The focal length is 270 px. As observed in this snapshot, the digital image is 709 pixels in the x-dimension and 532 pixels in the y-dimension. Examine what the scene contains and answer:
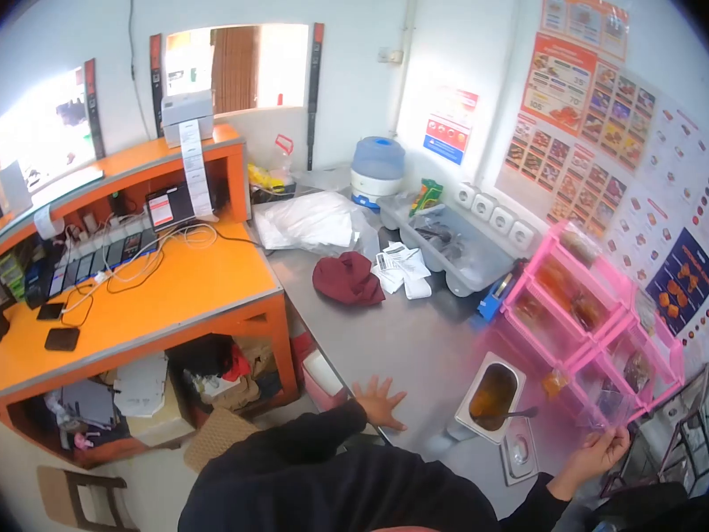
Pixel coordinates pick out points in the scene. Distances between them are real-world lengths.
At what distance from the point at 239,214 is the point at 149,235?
39.3cm

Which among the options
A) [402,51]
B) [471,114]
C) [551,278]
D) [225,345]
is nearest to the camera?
[551,278]

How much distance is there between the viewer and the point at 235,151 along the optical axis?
2.529ft

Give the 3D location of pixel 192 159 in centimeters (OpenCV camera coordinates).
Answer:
(-49.4, -33.0, 68.4)

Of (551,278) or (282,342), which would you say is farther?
(282,342)

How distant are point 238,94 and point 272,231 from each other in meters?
2.064

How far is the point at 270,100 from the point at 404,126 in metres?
1.702

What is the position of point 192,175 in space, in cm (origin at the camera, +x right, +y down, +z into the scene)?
(-50.5, -28.6, 71.2)

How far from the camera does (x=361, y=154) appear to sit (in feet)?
3.460

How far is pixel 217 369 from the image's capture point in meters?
1.142

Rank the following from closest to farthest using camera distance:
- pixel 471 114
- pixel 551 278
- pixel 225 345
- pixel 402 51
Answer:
pixel 551 278 → pixel 471 114 → pixel 402 51 → pixel 225 345

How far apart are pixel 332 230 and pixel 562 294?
79.3cm

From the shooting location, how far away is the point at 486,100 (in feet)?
2.382

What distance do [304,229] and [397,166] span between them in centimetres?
55.8

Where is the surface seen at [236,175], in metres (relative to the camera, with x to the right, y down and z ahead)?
(-0.397, -0.307, 0.826)

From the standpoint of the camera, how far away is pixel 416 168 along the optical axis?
3.764ft

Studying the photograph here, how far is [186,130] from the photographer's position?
650 millimetres

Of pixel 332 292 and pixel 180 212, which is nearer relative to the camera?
pixel 332 292

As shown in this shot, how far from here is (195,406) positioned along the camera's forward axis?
3.379 ft

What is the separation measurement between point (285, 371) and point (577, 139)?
1.347 metres

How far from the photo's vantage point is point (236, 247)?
88.5cm

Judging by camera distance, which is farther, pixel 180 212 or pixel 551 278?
pixel 180 212

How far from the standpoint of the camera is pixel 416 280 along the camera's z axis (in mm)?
794
